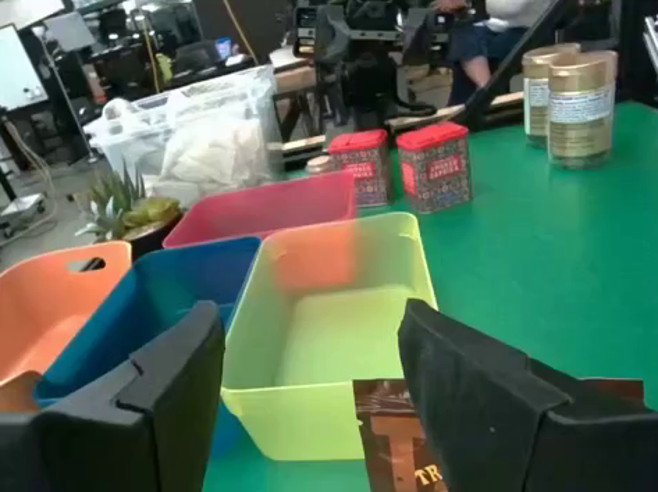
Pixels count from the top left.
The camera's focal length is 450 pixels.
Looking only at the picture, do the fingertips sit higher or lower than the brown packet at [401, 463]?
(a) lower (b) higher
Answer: b
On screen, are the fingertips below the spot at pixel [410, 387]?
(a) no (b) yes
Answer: a
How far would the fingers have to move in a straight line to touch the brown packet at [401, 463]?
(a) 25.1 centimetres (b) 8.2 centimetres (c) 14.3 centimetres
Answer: b
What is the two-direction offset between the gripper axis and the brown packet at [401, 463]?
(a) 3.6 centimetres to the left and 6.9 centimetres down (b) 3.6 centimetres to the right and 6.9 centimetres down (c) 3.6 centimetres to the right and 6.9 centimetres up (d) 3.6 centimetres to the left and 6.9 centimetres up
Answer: b
